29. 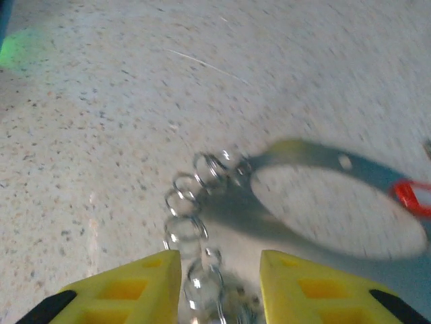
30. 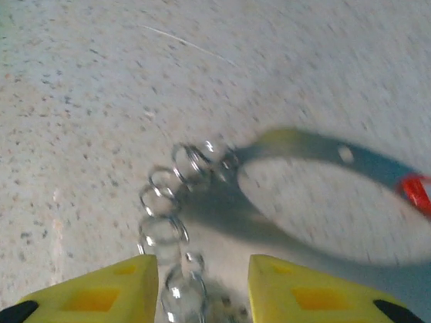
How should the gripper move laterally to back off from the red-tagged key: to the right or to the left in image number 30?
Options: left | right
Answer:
left
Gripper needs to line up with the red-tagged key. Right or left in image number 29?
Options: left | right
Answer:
right
